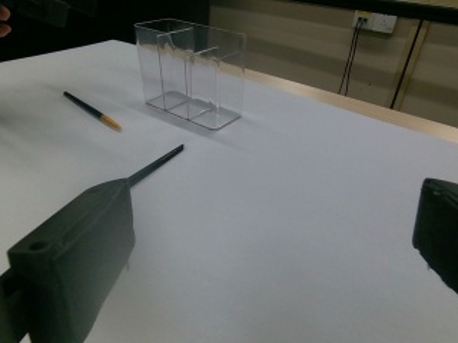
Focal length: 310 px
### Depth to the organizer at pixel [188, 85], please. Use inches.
13.9 in

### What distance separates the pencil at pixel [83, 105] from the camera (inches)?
15.6 in

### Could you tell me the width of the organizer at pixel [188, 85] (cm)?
13.0 cm

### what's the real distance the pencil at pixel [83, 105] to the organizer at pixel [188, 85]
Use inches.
5.8 in

